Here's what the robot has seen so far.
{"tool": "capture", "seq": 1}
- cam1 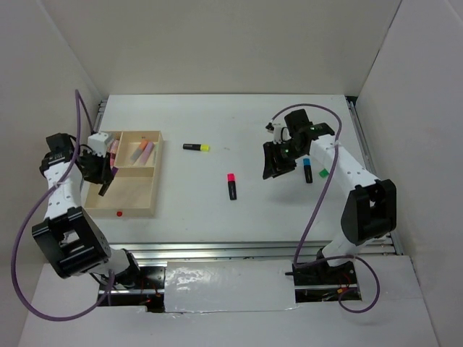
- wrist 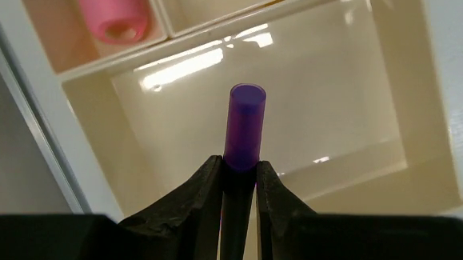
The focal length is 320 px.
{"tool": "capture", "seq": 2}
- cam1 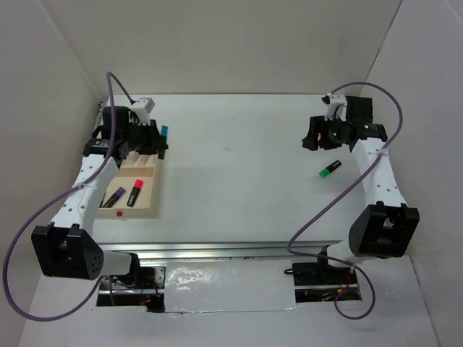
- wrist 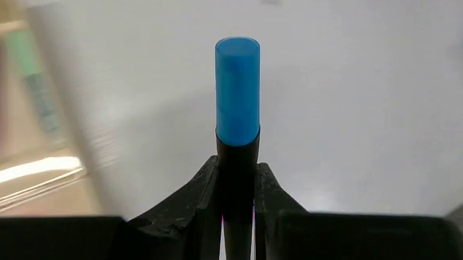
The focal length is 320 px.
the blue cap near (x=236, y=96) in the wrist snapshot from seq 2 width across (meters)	0.014
